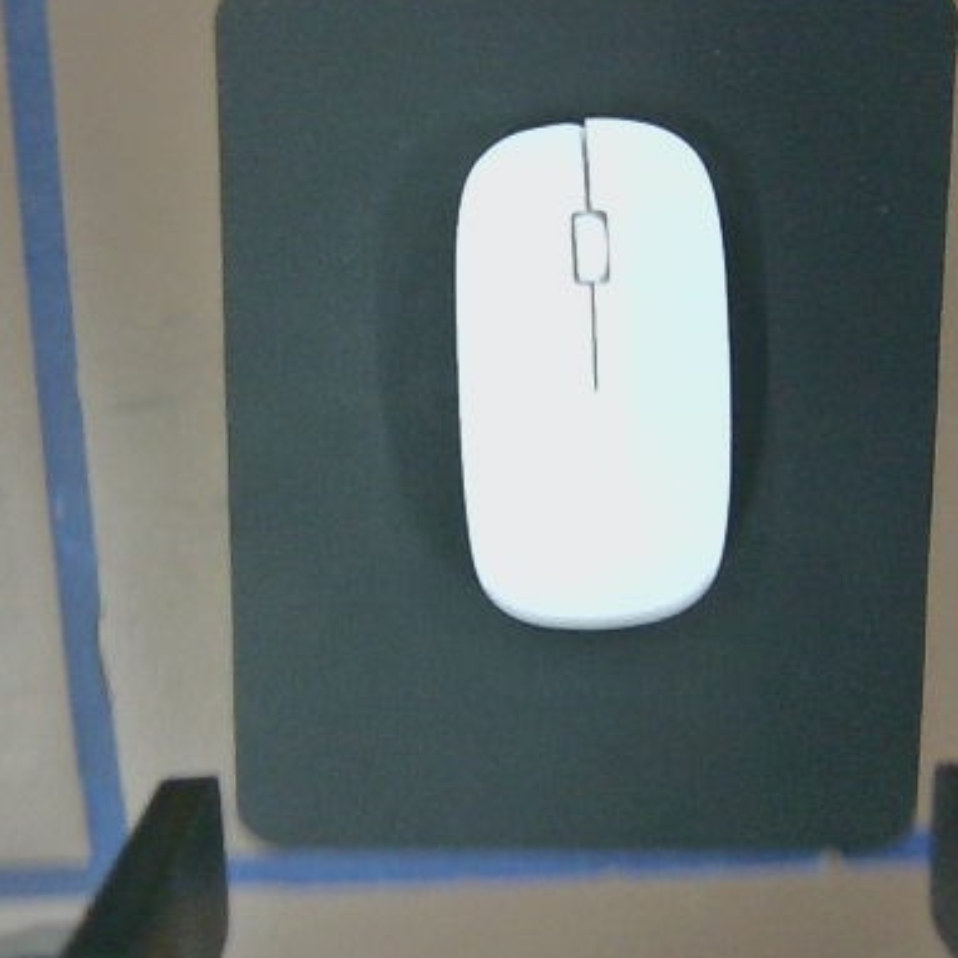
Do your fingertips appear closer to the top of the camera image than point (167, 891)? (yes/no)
Yes.
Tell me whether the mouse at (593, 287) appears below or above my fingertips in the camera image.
Above.
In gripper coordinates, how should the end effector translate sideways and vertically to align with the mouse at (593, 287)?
Right 1.1 cm / up 6.6 cm.
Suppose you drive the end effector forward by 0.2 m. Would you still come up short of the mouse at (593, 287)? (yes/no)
No.
